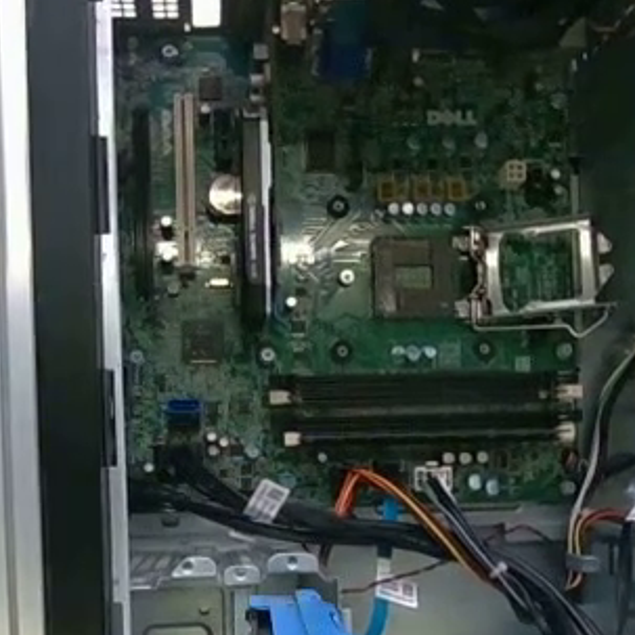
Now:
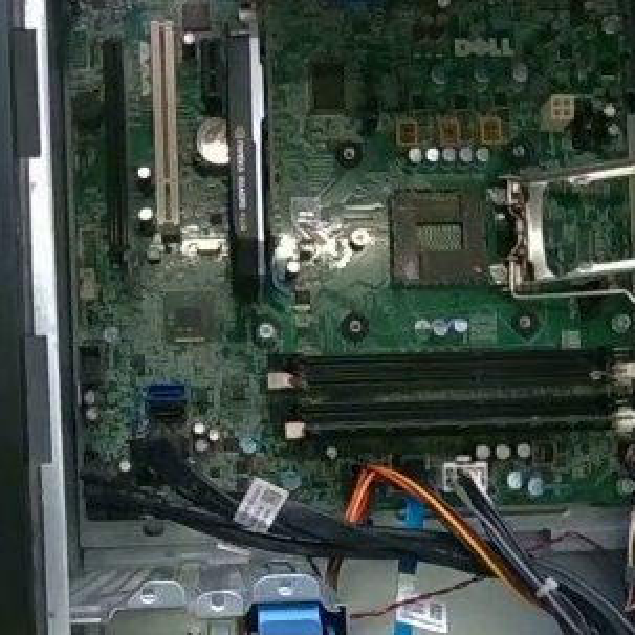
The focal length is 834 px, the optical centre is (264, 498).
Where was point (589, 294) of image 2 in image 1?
[537, 327]
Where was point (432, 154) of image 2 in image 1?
[408, 207]
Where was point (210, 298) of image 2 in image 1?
[221, 326]
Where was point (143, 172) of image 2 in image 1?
[166, 221]
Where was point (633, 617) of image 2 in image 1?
[570, 595]
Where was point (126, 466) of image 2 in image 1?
[150, 467]
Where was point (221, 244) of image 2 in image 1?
[229, 280]
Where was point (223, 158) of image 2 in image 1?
[232, 209]
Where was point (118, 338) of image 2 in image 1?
[143, 359]
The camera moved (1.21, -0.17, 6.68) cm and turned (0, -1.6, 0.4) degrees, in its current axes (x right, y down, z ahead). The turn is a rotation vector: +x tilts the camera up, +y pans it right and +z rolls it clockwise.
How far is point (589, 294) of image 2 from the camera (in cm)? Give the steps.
Same point in image 1: (537, 327)
Lens distortion: small
Without the rotation = (537, 327) rotated by (0, 1.6, -0.4) degrees = (562, 323)
Shift in y = 323 - 294 = 29 px
Pixels from centre = 323 - 498 = -175 px
Depth = (focal length · move down - pixels from centre · move ahead) / shift = (834 · (-0.17) - (-175) · 6.68) / 29 = (-141.78 - (-1169)) / 29 = 1027.22 / 29 = 35.4 cm
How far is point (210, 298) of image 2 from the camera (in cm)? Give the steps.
Same point in image 1: (221, 326)
Lens distortion: small
Without the rotation = (221, 326) rotated by (0, 1.6, -0.4) degrees = (243, 326)
Shift in x = 243 - 210 = 33 px
Pixels from centre = 243 - 264 = -21 px
Depth = (focal length · move right - pixels from centre · move ahead) / shift = (834 · 1.21 - (-21) · 6.68) / 33 = (1009.14 - (-140.28)) / 33 = 1149.42 / 33 = 34.8 cm
